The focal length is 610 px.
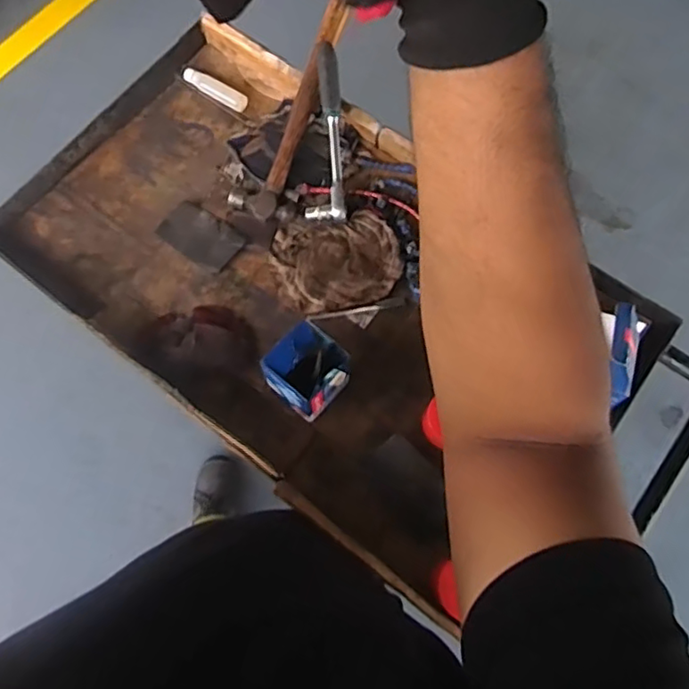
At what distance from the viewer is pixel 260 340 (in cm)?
78.5

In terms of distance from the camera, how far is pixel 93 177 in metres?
0.855

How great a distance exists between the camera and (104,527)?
5.260ft

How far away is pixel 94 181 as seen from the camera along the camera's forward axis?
2.802 feet

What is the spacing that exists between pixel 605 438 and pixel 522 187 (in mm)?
148

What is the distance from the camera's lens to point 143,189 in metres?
0.856

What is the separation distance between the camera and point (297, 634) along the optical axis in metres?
0.509

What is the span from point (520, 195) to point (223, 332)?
0.551 metres

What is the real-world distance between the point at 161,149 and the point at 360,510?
1.916ft

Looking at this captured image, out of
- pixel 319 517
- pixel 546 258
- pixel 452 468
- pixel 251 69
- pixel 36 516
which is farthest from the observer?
pixel 36 516

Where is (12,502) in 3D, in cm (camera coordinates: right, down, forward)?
(-91.2, 43.3, 166.4)

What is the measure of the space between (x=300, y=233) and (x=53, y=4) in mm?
1795

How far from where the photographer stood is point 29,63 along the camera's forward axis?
193.6 centimetres

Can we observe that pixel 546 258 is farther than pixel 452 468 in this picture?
No

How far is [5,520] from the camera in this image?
1.654m

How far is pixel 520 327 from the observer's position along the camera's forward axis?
29.4 centimetres

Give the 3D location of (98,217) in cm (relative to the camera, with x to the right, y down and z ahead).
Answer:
(-34.7, -17.9, 84.4)

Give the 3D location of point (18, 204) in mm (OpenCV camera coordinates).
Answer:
(-460, -197, 841)

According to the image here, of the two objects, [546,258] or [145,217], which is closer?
[546,258]

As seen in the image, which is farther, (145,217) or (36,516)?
(36,516)

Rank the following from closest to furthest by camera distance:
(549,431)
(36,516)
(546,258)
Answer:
1. (546,258)
2. (549,431)
3. (36,516)

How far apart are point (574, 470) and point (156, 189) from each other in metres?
0.723

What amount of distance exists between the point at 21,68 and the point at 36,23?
0.570 feet
